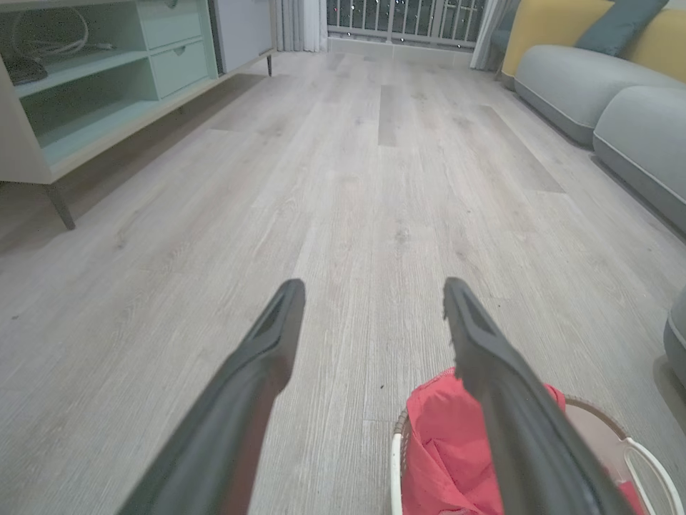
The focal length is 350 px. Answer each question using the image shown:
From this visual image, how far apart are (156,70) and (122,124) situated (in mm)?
254

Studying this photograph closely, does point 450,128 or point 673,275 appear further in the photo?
point 450,128

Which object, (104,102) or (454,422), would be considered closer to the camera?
(454,422)

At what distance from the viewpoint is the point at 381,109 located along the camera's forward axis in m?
2.019

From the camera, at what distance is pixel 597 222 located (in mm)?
1084

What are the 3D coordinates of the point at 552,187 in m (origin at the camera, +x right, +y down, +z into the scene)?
(0.834, -0.282, 1.299)

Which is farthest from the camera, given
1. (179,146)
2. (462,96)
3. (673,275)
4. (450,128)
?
(462,96)

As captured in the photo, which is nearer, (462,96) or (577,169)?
(577,169)

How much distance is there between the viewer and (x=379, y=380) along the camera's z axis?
63.7cm

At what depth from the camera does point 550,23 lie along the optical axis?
2382mm

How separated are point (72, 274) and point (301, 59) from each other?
2880 millimetres

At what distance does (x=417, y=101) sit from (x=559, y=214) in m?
1.421

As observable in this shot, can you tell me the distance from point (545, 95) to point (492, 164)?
1005mm

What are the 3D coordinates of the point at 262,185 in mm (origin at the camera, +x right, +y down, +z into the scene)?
(-268, -242, 1201)

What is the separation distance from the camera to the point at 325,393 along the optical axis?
2.029 ft

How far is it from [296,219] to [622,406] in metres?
0.888

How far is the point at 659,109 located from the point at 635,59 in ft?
4.327

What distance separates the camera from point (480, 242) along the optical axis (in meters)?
0.982

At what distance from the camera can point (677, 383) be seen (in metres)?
0.608

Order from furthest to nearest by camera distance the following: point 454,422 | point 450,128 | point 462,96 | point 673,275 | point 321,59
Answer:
1. point 321,59
2. point 462,96
3. point 450,128
4. point 673,275
5. point 454,422

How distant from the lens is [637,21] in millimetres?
1932

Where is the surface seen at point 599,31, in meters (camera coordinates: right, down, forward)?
(1.799, -1.595, 2.161)

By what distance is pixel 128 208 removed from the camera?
3.500ft
